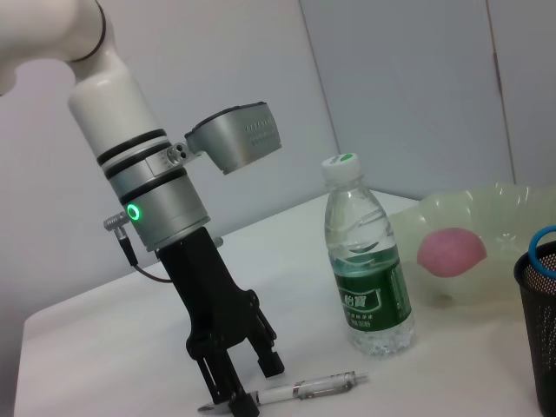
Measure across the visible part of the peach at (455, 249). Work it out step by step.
Real size ≈ 6.4 cm
Edges: (418, 263), (481, 241)
Size in pixels = √((481 − 418)² + (263 − 241)²) = 67 px
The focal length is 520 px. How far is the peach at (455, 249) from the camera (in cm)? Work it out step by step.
Depth = focal length × real size ÷ size in pixels = 520 × 6.4 ÷ 67 = 49.7 cm
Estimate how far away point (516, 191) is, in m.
0.604
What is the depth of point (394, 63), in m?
0.749
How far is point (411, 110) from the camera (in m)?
0.758
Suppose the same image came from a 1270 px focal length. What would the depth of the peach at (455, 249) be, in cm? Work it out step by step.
Depth = focal length × real size ÷ size in pixels = 1270 × 6.4 ÷ 67 = 121.3 cm
